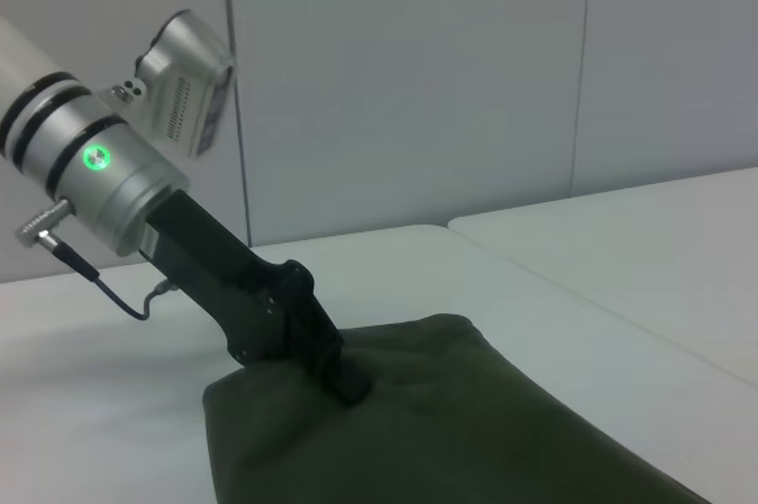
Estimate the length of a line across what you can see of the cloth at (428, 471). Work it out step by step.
Physical size ≈ 22.9 cm
Endpoints: (213, 471), (656, 471)
Size in pixels = 656 - 213 = 443 px
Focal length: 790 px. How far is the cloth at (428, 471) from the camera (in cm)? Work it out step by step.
Depth = focal length × physical size / size in pixels = 790 × 22.9 / 443 = 40.8 cm
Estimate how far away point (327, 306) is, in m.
0.65
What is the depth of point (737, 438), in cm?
44.1
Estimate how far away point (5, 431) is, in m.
0.48
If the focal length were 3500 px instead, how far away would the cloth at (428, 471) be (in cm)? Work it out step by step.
Depth = focal length × physical size / size in pixels = 3500 × 22.9 / 443 = 180.9 cm
